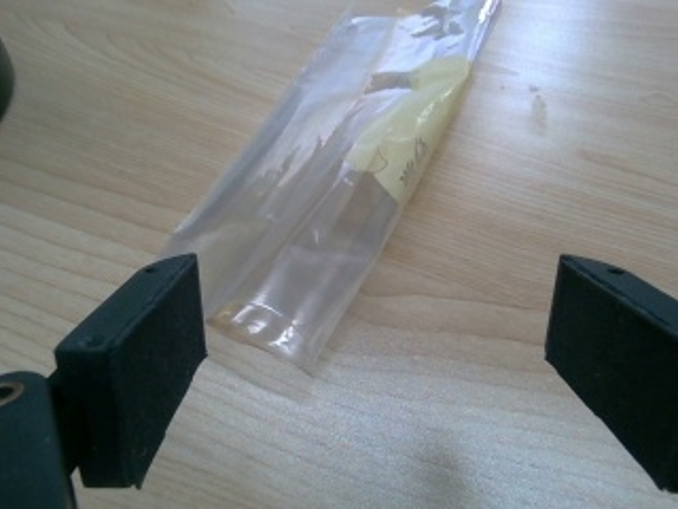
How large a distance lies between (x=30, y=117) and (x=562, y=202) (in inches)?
9.84

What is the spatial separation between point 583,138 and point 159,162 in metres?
0.20

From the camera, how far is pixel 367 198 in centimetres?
15.8

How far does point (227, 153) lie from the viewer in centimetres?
20.8

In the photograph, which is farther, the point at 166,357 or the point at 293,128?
the point at 293,128

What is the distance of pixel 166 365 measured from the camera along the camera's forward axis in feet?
0.26

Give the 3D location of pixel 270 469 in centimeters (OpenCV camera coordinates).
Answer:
(-2.0, 6.3, 13.3)

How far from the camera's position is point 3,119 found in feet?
0.71

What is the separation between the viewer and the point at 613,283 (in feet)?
0.27

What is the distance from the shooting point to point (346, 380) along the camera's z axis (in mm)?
149

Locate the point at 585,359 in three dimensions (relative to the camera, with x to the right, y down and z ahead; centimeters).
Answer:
(4.6, 2.0, 8.6)

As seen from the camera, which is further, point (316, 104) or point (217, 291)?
point (316, 104)

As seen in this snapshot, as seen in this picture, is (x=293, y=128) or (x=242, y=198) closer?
(x=242, y=198)

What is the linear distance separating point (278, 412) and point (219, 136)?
0.433 ft

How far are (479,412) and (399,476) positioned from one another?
3.3cm

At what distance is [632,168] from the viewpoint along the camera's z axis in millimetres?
212

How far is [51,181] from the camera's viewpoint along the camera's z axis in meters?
0.20

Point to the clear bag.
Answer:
[342,191]
